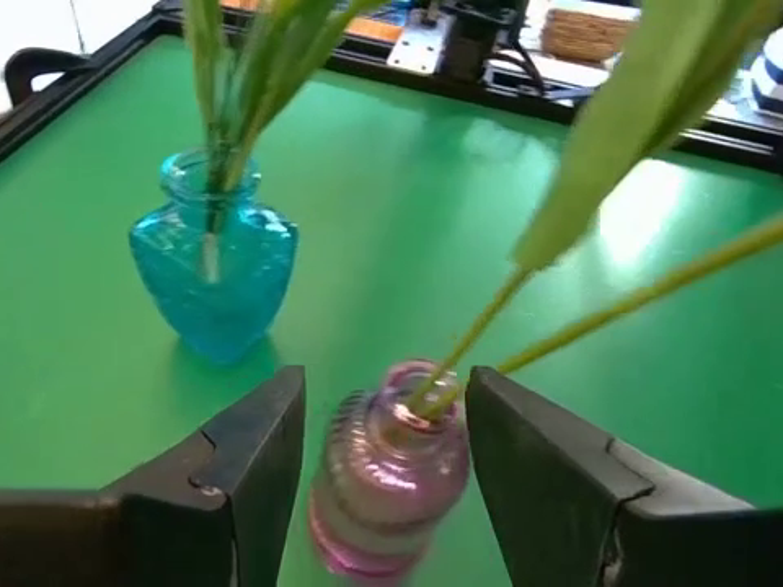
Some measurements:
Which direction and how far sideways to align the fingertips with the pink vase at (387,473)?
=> Close to 0.9 cm right.
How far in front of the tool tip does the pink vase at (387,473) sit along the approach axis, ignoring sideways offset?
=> Around 5.1 cm to go.
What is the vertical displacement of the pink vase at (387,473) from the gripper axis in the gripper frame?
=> Jog 6.1 cm down.
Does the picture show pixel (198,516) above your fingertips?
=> No.
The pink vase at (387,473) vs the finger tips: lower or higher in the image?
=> In the image, the pink vase at (387,473) appears lower than the finger tips.
